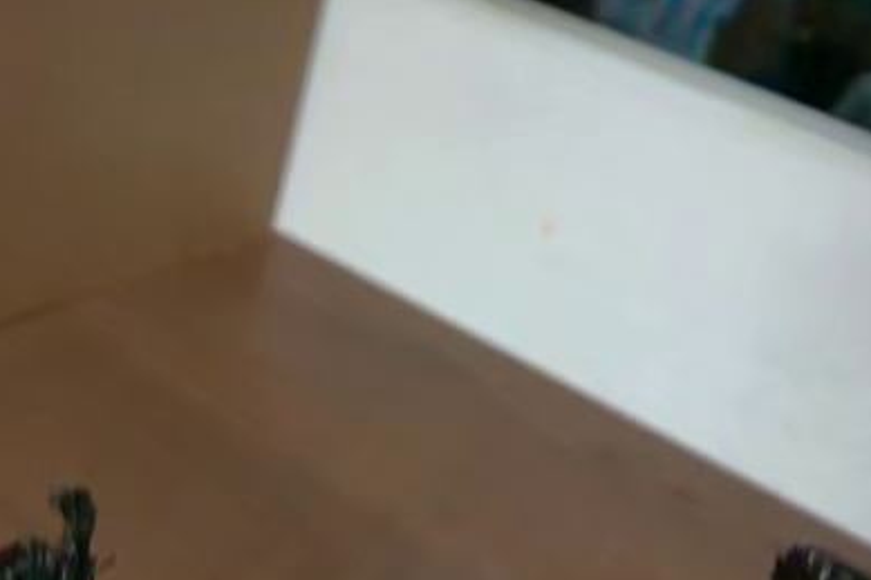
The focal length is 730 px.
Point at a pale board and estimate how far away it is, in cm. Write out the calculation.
Pixel: (713, 258)
Edges: (674, 440), (843, 121)
Size in pixels = sqrt((843 - 674)**2 + (440 - 121)**2) = 361 px
Actual size ~ 37.5 cm
Depth = focal length * actual size / size in pixels = 730 * 37.5 / 361 = 75.8 cm
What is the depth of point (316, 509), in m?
0.587
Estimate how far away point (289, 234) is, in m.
0.981
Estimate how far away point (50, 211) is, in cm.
64.0
